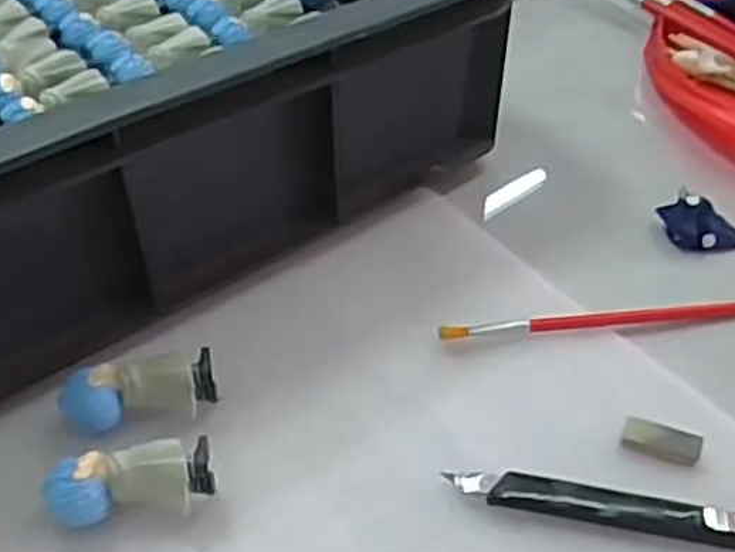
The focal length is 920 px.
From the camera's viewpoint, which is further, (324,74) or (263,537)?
(324,74)

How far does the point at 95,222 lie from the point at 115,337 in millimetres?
70

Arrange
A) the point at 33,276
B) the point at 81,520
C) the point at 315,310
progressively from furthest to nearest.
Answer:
the point at 315,310, the point at 33,276, the point at 81,520

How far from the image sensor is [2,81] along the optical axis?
19.20 inches

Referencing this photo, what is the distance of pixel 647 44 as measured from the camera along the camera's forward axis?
2.045ft

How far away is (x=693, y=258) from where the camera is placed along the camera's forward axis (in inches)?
19.35

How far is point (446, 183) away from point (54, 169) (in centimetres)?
23.1

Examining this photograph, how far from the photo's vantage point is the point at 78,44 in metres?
0.52

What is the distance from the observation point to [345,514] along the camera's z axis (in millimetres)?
370

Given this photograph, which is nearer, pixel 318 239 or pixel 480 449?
pixel 480 449

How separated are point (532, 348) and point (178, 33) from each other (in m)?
0.26

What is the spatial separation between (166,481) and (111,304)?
100 millimetres

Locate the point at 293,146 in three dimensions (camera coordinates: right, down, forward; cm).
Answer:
(-3.4, -6.0, 43.7)

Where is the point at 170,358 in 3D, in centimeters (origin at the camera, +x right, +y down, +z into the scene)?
(-8.1, 3.4, 38.9)

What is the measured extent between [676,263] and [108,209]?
29.3 cm

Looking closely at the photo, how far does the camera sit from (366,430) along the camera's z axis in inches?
15.63

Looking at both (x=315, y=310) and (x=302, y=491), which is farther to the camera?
(x=315, y=310)

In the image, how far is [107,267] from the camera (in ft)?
1.33

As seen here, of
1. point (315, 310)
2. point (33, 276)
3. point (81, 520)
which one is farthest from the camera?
point (315, 310)

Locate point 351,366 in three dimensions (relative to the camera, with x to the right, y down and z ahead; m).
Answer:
(-0.007, 0.042, 0.421)

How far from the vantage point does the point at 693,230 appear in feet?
1.60

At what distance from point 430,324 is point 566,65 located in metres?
0.27

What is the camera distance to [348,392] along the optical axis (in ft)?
1.35
